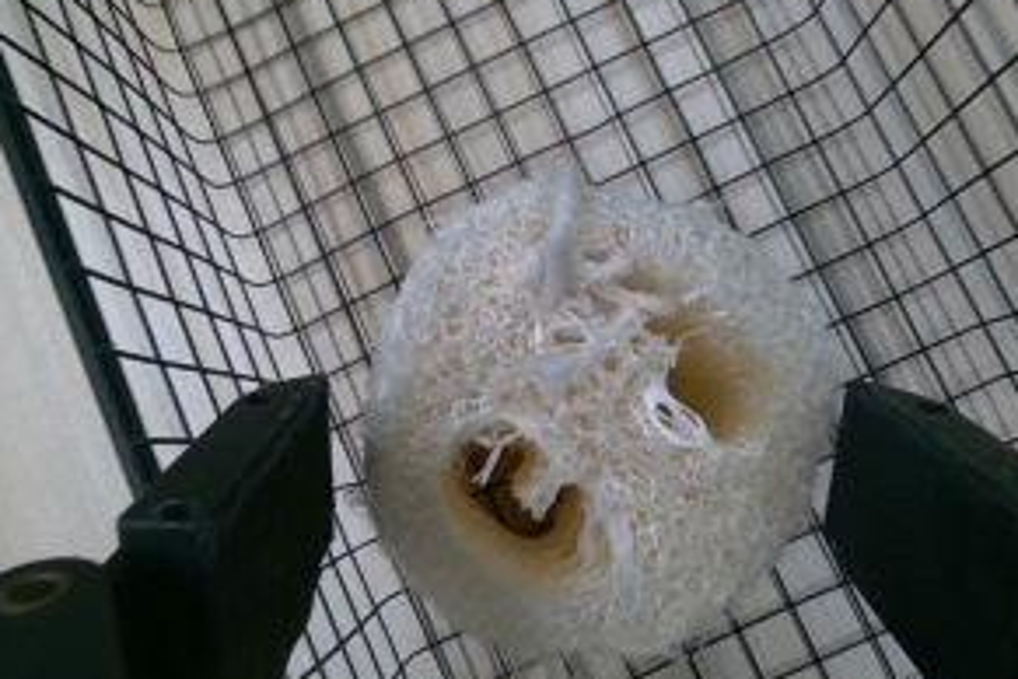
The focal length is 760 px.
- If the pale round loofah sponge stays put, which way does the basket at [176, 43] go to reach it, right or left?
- Right.
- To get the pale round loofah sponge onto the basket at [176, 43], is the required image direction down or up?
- Up.
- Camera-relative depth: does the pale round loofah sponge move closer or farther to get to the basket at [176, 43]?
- Farther.
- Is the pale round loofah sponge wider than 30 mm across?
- Yes.
